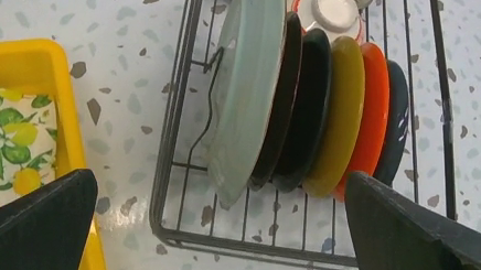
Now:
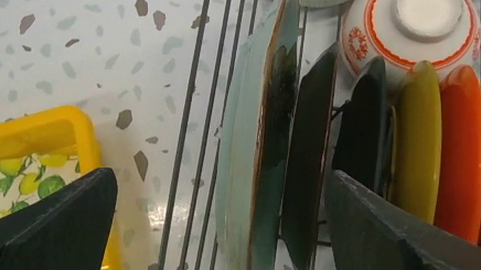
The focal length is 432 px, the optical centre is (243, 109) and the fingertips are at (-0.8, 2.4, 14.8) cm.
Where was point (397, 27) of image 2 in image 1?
[316, 18]
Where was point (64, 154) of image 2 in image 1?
[19, 92]
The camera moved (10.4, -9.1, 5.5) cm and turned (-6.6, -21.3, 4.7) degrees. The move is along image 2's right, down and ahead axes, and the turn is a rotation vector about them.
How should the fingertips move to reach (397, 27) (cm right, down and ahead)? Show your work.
Same point in image 1: (316, 18)
Lens distortion: small
With the camera's turn undone = (316, 18) rotated by (6.6, 21.3, -4.7) degrees = (496, -68)
Shift in x = 496 − 397 = 99 px
Pixels from centre = 496 − 243 = 253 px
Depth = (focal length × move right − pixels from centre × move ahead) / shift = (432 × 10.4 − 253 × 5.5) / 99 = (4492.8 − 1391.5) / 99 = 3101.3 / 99 = 31.3 cm
Right of the camera ≈ 11.3 cm
Down from the camera ≈ -6.0 cm
From the fingertips = (right, down, depth) − fingertips = (11.3, -6.0, 31.3) − (-0.8, 2.4, 14.8) = (12.1, -8.4, 16.5) cm
Would closing now pinch that exact spot? no
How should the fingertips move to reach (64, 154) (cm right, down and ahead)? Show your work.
Same point in image 1: (19, 92)
Lens distortion: small
With the camera's turn undone = (19, 92) rotated by (6.6, 21.3, -4.7) degrees = (193, 56)
Shift in x = 193 − 64 = 129 px
Pixels from centre = 193 − 243 = -50 px
Depth = (focal length × move right − pixels from centre × move ahead) / shift = (432 × 10.4 − (-50) × 5.5) / 129 = (4492.8 − (-275)) / 129 = 4767.8 / 129 = 37.0 cm
Right of the camera = (x − centre x) × depth / focal length = (64 − 243) × 37.0 / 432 = -15.3 cm
Down from the camera = (y − centre y) × depth / focal length = (154 − 109) × 37.0 / 432 = 3.9 cm
From the fingertips = (right, down, depth) − fingertips = (-15.3, 3.9, 37.0) − (-0.8, 2.4, 14.8) = (-14.5, 1.5, 22.2) cm
Would closing now pinch that exact spot? no
